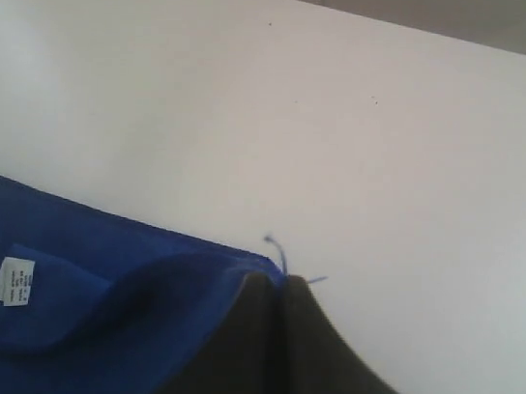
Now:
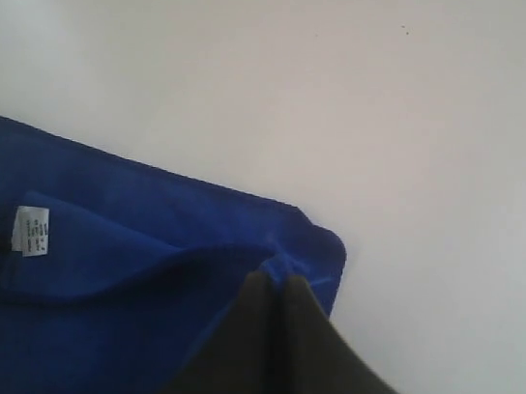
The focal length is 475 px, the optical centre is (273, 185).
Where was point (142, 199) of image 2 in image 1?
[122, 251]
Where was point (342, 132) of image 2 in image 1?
[309, 188]
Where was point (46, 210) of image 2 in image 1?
[32, 262]
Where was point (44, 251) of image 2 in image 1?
[26, 301]
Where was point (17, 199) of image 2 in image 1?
[3, 251]
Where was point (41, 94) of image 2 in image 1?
[26, 151]
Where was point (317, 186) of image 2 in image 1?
[286, 238]
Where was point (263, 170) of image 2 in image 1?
[236, 223]
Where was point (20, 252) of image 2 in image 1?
[1, 302]
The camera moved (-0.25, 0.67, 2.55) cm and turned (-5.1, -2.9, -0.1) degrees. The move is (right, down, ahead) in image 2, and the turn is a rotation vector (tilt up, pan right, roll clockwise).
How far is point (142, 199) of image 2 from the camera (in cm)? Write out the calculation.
Same point in image 1: (122, 251)
Lens distortion: small
With the camera's turn undone = (122, 251) rotated by (5.1, 2.9, 0.1) degrees = (149, 207)
Shift in y = 207 − 199 = 8 px, too small to triangulate
Depth by eye ≈ 29.5 cm
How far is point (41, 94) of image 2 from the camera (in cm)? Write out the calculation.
Same point in image 1: (26, 151)
Lens distortion: small
With the camera's turn undone = (26, 151) rotated by (5.1, 2.9, 0.1) degrees = (54, 109)
Shift in y = 109 − 94 = 15 px
Pixels from centre = 109 − 185 = -76 px
Depth = (focal length × move down − pixels from centre × move ahead) ÷ shift = (475 × 0.67 − (-76) × 2.55) ÷ 15 = (318.25 − (-193.8)) ÷ 15 = 512.05 ÷ 15 = 34.1 cm
